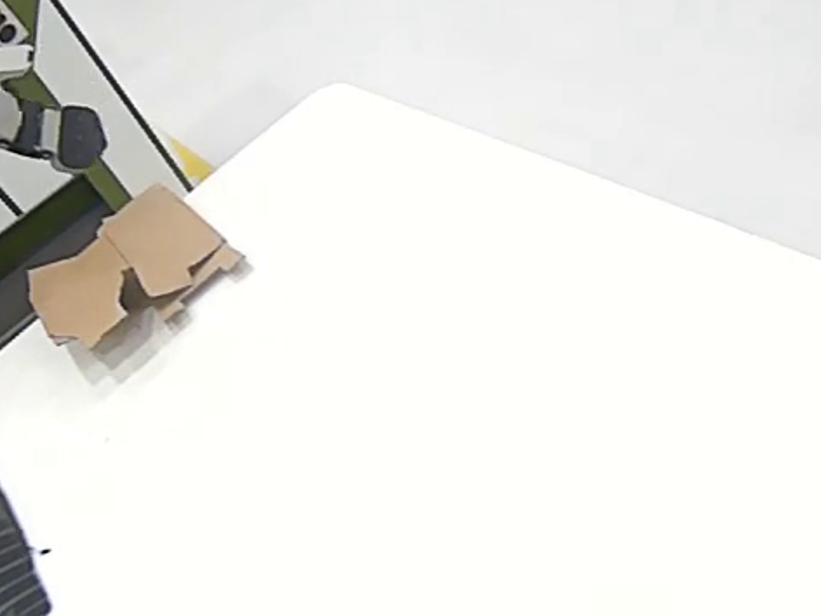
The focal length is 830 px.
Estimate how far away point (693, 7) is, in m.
1.684
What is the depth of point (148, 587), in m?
0.463
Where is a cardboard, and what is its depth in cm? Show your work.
Position in the image: (157, 251)
Opposite edges: (49, 332), (205, 221)
Size in the image = sqrt((205 - 49)^2 + (332 - 221)^2) = 191 px
Physical size: about 14.6 cm
Distance from the camera = focal length * physical size / size in the image = 830 * 14.6 / 191 = 63.4 cm
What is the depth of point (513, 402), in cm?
43.5
